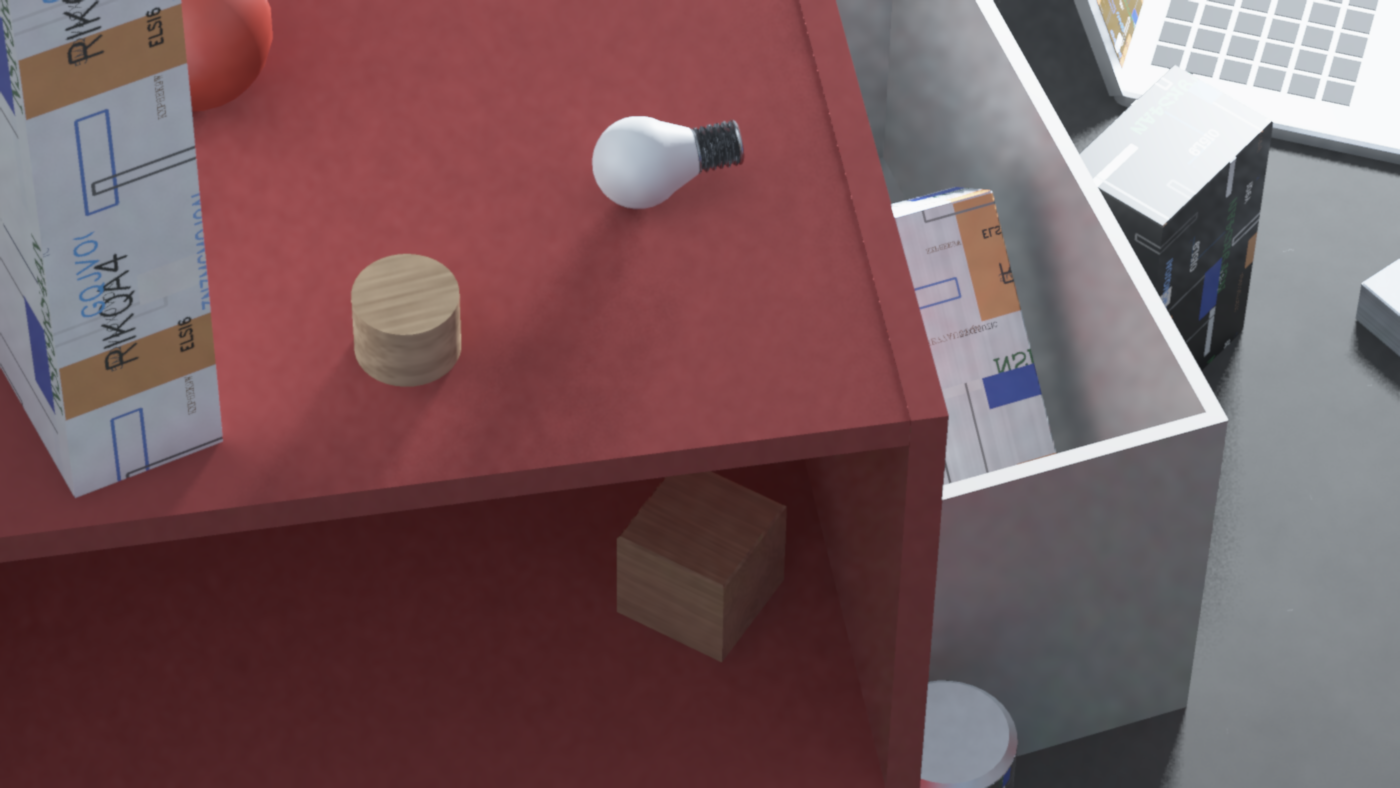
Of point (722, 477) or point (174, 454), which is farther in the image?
point (722, 477)

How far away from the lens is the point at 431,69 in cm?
182.4

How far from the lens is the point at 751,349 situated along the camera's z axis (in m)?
1.738

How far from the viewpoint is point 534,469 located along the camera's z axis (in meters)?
1.703

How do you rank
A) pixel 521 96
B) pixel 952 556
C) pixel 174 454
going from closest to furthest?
pixel 174 454
pixel 521 96
pixel 952 556

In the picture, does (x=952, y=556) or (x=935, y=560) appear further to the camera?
(x=952, y=556)

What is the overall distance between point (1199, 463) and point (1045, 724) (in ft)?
0.608

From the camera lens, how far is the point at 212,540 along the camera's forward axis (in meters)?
1.956

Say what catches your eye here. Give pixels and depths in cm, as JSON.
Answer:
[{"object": "bulb", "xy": [660, 158], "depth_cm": 175.9}]

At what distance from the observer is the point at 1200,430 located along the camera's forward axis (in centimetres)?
229.4

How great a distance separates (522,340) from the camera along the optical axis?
1740 mm

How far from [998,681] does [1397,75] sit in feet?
1.704

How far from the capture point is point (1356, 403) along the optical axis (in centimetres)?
259.2

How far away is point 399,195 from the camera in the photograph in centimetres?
178.4

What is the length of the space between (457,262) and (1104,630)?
70.3 centimetres

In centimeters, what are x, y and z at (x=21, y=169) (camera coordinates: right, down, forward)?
(-21.5, -7.1, 158.0)

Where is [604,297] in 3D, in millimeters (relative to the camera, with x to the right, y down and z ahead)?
(-34, -34, 1753)

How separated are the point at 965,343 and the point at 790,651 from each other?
53.1 cm
